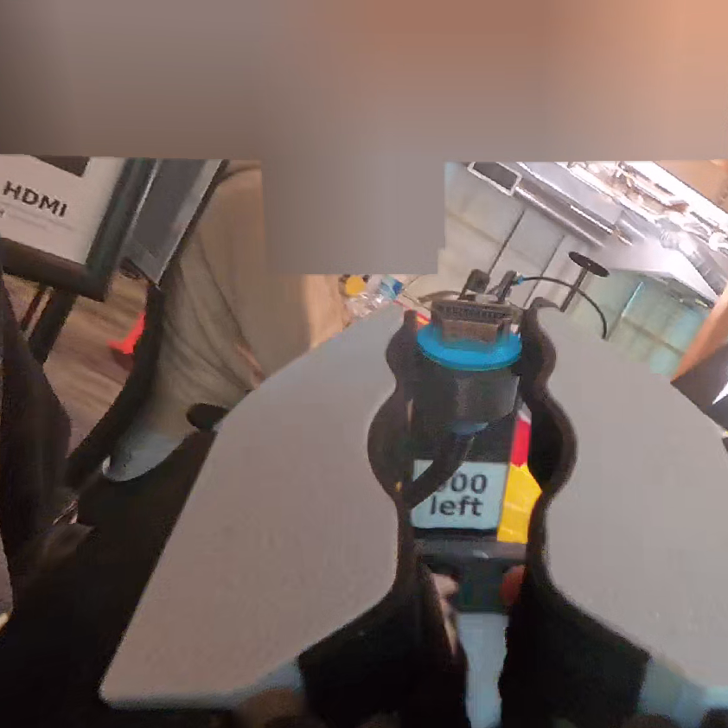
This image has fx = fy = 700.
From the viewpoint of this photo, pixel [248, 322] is 1037 mm away.
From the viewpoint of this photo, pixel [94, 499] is 1134 mm away.
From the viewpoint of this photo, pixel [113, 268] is 636 mm away.
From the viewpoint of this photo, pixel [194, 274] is 1045 mm away.
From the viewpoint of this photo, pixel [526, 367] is 124 mm away.
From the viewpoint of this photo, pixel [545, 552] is 75 mm away.
